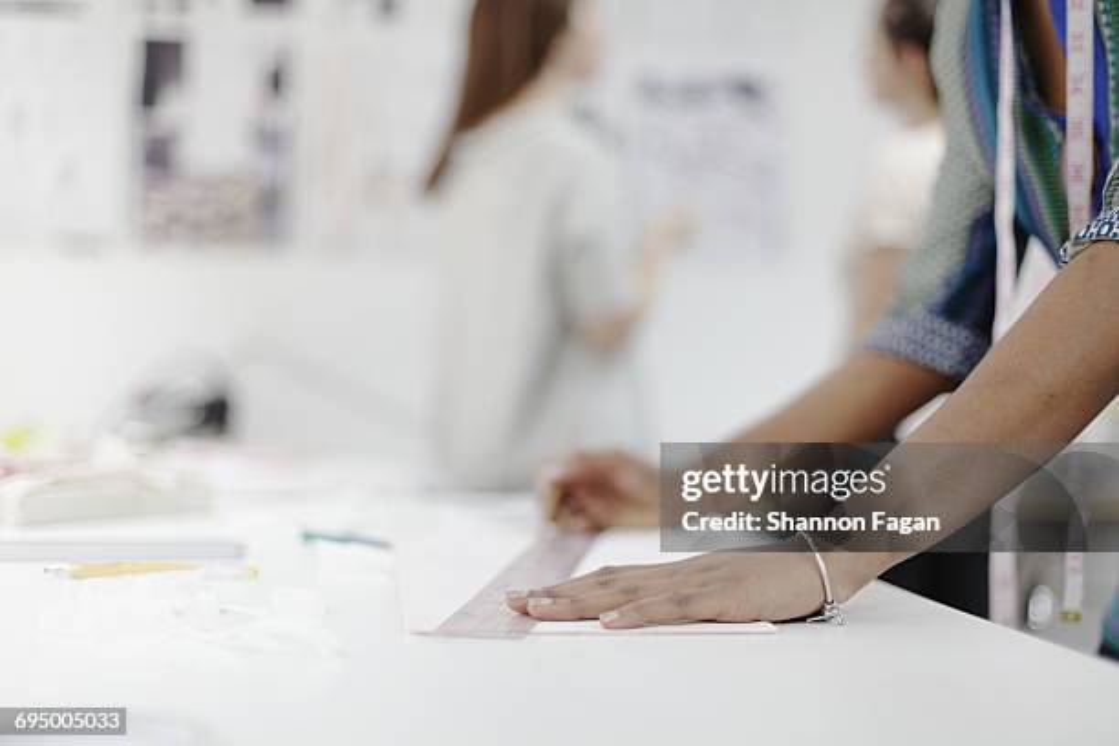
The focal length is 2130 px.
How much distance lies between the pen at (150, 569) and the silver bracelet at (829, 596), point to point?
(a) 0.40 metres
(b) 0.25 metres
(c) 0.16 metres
(a) 0.40 metres
